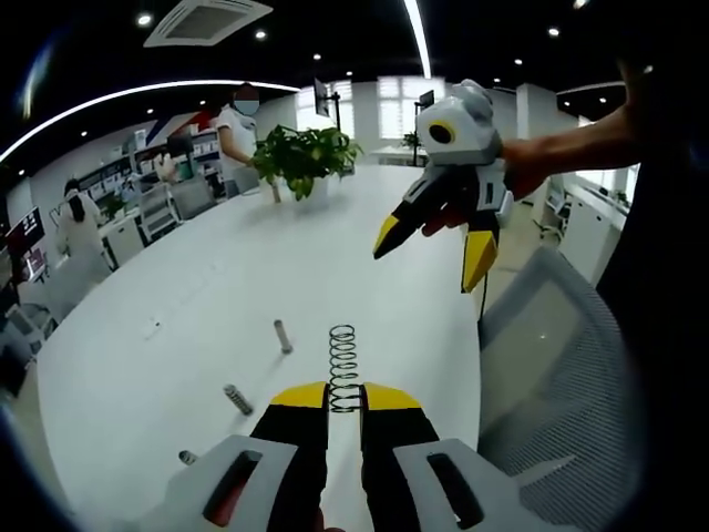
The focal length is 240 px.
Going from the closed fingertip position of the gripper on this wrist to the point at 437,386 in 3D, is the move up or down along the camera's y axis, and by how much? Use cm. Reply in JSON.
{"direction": "down", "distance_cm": 8.0}

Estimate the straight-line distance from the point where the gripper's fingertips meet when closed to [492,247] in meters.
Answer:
0.14

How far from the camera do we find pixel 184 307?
410 millimetres

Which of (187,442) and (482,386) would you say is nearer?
(187,442)

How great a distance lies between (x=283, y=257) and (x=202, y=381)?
35.0cm

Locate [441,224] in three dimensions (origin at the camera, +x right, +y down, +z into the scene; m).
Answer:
(0.104, -0.059, 0.246)

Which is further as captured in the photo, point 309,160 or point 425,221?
point 309,160

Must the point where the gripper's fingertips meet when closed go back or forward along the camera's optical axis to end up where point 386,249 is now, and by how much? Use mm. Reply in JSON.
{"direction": "forward", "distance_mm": 125}

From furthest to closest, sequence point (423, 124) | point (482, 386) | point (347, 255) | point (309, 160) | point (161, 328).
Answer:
1. point (309, 160)
2. point (347, 255)
3. point (161, 328)
4. point (482, 386)
5. point (423, 124)

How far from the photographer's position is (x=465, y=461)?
1.74 inches

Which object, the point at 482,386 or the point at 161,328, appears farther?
the point at 161,328

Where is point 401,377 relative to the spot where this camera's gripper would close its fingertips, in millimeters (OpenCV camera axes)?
(64, 71, 160)

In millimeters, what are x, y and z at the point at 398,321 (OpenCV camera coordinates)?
(77, 71, 358)

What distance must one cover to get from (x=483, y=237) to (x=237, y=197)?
1.35m

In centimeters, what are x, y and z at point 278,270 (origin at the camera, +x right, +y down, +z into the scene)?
(-15.6, -1.3, 50.2)

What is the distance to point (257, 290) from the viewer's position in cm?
44.5

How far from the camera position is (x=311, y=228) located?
69.1 centimetres

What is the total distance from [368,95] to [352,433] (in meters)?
6.21

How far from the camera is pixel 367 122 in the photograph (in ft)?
15.56

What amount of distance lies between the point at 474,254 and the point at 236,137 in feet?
5.33

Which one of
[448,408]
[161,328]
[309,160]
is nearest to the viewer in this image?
[448,408]

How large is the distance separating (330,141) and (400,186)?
20.72 inches

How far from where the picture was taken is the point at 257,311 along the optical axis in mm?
395

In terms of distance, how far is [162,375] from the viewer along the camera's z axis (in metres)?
0.27

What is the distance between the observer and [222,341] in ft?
1.10

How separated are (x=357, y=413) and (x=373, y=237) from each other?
1.503ft

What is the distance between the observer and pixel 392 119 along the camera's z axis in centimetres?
452.8
